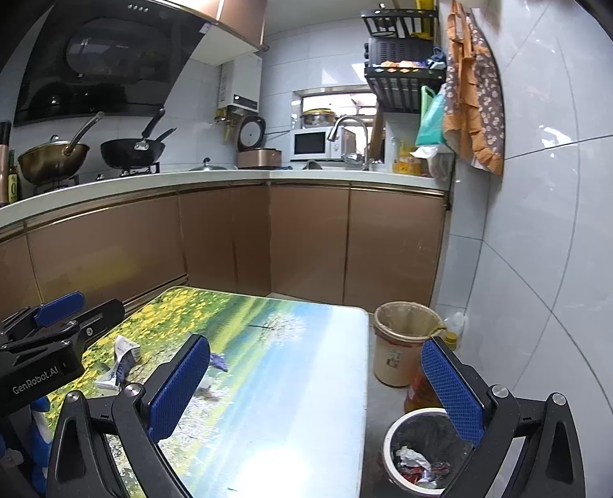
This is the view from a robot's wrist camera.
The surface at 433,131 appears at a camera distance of 29.2 inches.
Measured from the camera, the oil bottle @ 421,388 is 25.6 inches away.
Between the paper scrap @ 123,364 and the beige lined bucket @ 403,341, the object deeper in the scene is the beige lined bucket.
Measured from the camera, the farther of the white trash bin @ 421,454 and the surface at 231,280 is the surface at 231,280.
